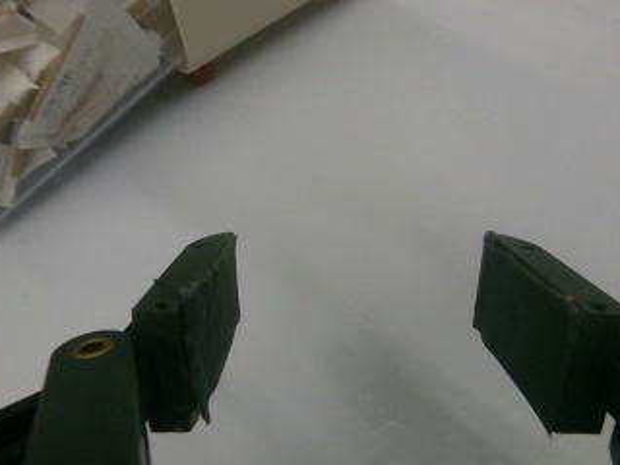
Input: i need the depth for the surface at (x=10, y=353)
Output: Estimated at 14.2 centimetres.
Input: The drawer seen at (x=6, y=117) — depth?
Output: Looks like 15.3 centimetres.
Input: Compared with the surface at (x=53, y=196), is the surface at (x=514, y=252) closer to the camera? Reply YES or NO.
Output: YES
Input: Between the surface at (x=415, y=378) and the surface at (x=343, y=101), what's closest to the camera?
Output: The surface at (x=415, y=378) is closest.
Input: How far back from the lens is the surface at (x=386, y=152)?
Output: 19.0 centimetres from the camera.
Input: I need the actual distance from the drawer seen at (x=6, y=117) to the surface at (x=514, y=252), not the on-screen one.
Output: Around 17.2 centimetres, point to point.
